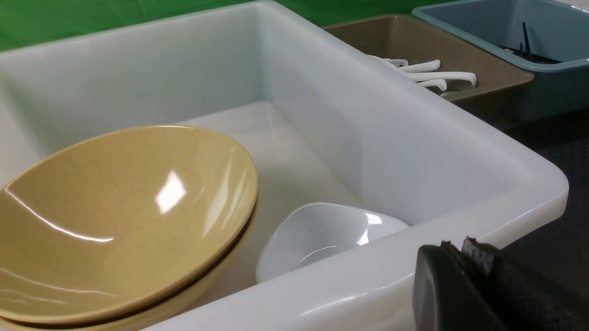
farther from camera: pixel [228, 247] than pixel [292, 263]? Return JSON. Answer: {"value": false}
What's nearer the camera in this picture, pixel [86, 274] or pixel [551, 16]? Return JSON. Answer: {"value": "pixel [86, 274]"}
What's the distance between pixel [551, 16] and pixel [129, 211] in cm? Return JSON. Answer: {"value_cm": 71.1}
